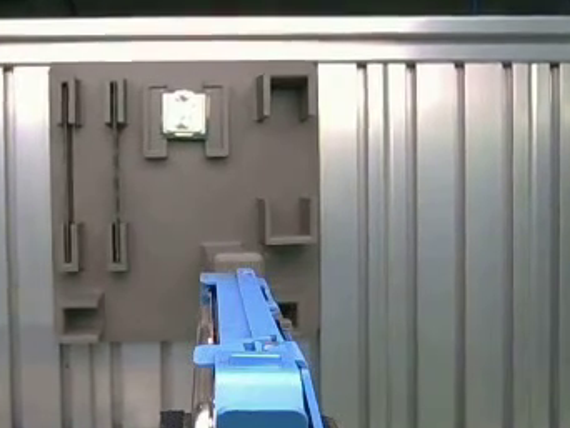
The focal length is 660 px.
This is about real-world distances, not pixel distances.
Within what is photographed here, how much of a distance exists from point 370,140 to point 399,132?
0.024 meters

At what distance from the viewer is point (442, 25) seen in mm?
539

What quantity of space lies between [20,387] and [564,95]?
496 millimetres

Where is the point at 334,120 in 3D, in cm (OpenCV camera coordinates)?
(3.8, -7.5, 53.1)

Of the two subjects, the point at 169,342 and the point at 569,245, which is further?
the point at 569,245

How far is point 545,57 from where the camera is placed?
553mm

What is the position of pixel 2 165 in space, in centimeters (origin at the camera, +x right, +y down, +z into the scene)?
(-22.0, -3.8, 49.3)

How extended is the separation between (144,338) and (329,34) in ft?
0.924

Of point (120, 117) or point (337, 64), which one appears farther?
point (337, 64)

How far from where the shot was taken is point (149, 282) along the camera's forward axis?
1.667 ft

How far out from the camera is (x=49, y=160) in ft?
1.630

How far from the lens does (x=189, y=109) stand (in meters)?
0.493

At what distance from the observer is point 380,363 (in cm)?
54.8

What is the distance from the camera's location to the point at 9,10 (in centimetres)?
127.2

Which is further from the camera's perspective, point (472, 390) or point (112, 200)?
point (472, 390)

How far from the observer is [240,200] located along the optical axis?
516 mm

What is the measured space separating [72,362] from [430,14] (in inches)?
44.81
